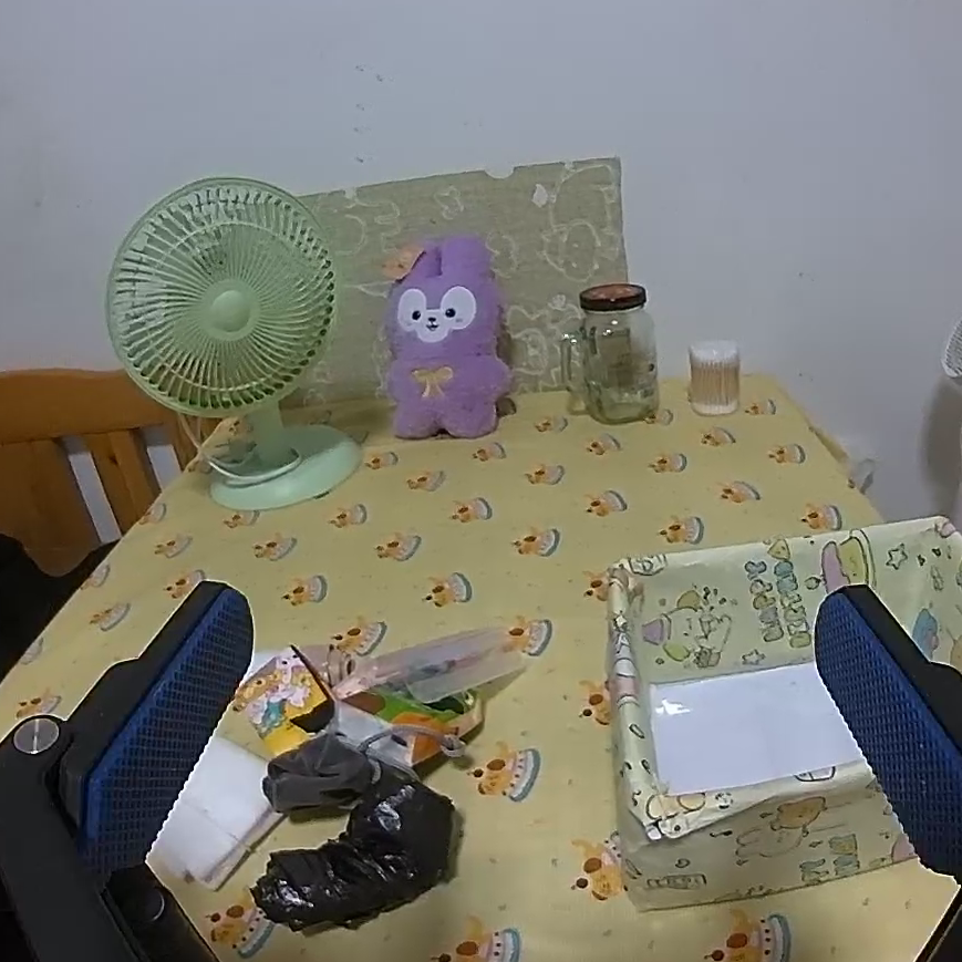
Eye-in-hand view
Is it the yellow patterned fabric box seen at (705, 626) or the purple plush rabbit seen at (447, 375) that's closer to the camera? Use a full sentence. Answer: Of the yellow patterned fabric box seen at (705, 626) and the purple plush rabbit seen at (447, 375), the camera is closer to the yellow patterned fabric box.
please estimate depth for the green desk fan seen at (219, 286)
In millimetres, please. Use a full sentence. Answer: From where the picture was taken, the green desk fan seen at (219, 286) is about 527 mm away.
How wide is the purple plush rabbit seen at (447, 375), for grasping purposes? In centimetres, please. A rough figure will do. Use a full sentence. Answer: The real-world width of the purple plush rabbit seen at (447, 375) is close to 12 cm.
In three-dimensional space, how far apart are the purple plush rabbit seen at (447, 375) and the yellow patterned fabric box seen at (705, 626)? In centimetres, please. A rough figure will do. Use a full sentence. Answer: Going straight from the purple plush rabbit seen at (447, 375) to the yellow patterned fabric box seen at (705, 626) covers 45 cm.
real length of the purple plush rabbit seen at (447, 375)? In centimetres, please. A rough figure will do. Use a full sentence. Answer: The overall length of the purple plush rabbit seen at (447, 375) works out to 22 cm.
